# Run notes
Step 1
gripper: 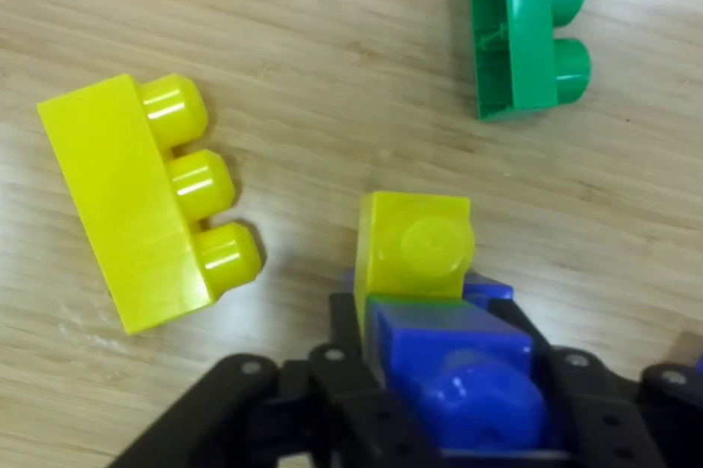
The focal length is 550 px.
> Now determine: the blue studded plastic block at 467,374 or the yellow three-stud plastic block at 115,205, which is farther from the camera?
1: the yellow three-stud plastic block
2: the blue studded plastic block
1: the yellow three-stud plastic block
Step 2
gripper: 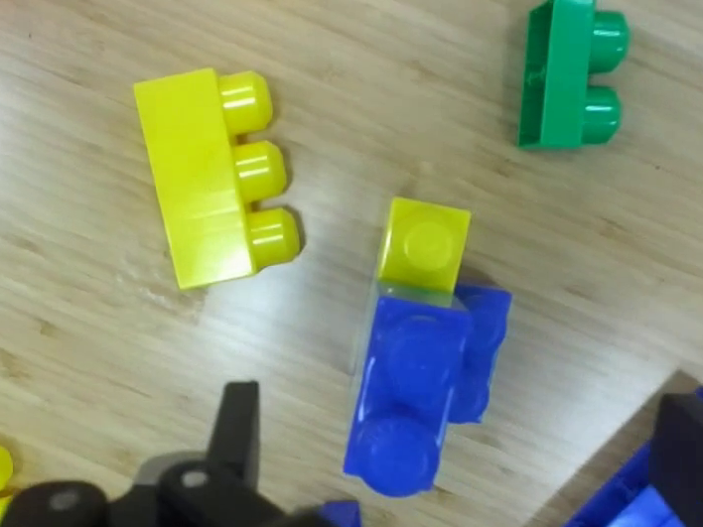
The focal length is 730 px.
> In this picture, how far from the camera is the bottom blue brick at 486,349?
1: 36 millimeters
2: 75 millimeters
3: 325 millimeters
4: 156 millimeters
3: 325 millimeters
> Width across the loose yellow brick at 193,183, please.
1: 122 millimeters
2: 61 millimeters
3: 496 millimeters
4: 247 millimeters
2: 61 millimeters
